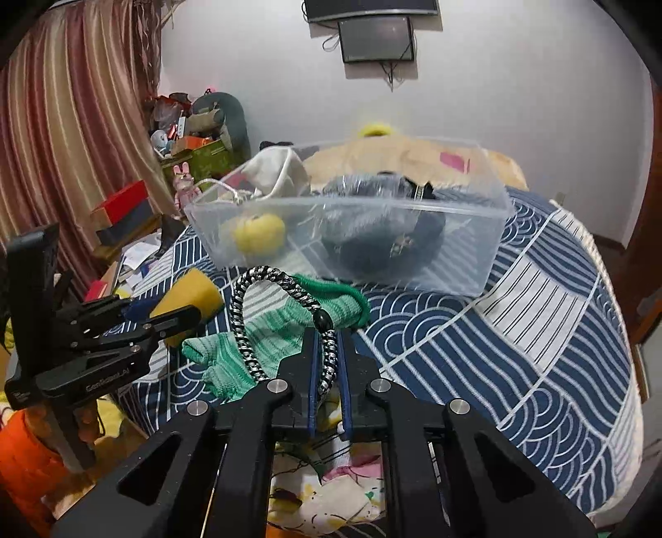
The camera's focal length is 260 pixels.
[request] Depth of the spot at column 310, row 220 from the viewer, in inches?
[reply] 6.6 inches
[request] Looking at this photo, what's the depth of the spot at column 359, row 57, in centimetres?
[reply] 99.9 centimetres
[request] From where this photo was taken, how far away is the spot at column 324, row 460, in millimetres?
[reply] 96 millimetres
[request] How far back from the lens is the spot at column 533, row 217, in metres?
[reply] 0.183 metres
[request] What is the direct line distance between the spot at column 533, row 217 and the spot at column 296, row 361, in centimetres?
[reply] 24.9 centimetres
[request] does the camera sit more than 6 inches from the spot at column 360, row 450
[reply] No
